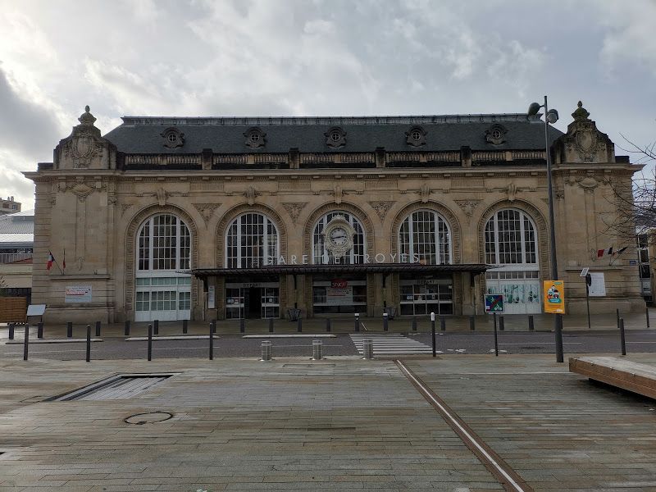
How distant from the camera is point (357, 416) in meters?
6.85

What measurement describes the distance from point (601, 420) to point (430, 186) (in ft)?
94.4

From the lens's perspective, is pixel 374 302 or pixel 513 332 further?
pixel 374 302

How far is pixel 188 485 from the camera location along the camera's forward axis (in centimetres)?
444

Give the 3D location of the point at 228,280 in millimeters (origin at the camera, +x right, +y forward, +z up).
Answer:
(-7238, 33938, -2472)

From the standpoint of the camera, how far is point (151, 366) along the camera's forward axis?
12.0m

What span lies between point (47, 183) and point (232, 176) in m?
13.3

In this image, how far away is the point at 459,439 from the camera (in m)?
5.73

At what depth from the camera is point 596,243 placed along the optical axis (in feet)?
110

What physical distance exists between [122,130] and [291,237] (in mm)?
17448

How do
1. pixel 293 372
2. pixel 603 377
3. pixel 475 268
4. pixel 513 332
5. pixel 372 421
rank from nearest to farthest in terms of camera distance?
pixel 372 421
pixel 603 377
pixel 293 372
pixel 513 332
pixel 475 268

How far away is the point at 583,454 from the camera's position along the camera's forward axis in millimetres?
5188

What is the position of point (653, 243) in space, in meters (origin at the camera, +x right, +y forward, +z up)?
(7.08, 10.18, 0.04)

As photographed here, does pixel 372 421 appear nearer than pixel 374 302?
Yes

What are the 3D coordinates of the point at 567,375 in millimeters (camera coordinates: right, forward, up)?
(5049, 9867, -2728)

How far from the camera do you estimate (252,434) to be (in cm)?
602

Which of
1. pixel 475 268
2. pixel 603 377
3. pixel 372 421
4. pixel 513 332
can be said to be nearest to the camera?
pixel 372 421

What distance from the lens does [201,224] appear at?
33844 millimetres

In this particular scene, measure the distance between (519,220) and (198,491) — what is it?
34252 mm

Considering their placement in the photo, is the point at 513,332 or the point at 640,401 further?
the point at 513,332

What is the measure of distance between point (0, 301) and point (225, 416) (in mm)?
33279

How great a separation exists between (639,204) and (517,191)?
83.0ft

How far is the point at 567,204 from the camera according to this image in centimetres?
3366
